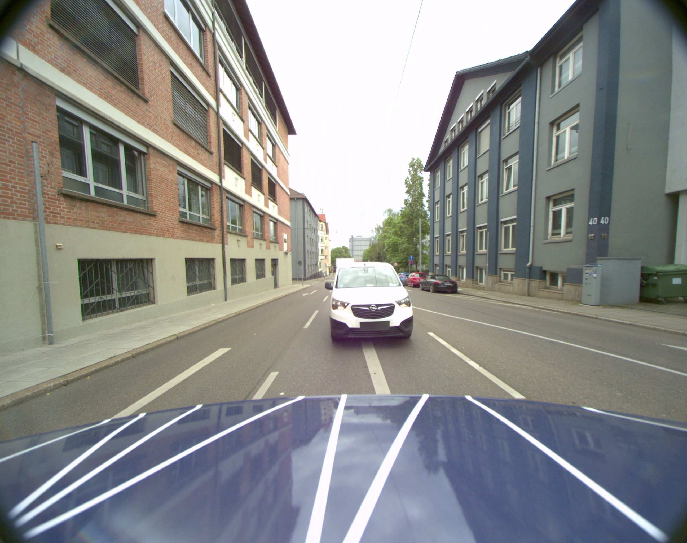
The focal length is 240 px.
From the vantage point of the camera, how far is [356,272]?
6.21 m

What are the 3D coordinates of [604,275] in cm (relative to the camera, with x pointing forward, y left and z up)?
(962, -1037, -6)

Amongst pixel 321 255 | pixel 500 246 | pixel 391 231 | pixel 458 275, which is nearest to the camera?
pixel 500 246

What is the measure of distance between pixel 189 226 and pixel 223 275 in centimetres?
337

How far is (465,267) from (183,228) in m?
21.0

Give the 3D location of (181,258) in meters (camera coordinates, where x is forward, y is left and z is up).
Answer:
(9.52, 6.46, 0.63)

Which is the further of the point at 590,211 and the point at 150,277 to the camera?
the point at 590,211

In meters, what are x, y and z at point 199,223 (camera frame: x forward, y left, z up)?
(11.11, 6.67, 2.33)

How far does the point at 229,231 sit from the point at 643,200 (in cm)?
1927

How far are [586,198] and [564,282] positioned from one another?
403 cm

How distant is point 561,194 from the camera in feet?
38.5

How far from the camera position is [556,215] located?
13.0 m

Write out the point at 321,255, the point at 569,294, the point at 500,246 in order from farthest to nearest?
the point at 321,255 > the point at 500,246 > the point at 569,294

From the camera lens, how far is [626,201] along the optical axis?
32.2 feet

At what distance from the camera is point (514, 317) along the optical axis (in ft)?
28.9

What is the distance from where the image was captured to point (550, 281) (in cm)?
1273

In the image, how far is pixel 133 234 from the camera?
24.4 ft

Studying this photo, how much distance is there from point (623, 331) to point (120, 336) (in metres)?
14.0

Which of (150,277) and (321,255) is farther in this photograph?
(321,255)

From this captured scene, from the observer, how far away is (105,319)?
666 cm

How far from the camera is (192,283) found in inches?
414

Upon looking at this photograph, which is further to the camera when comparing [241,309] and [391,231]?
[391,231]

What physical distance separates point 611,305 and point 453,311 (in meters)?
6.02
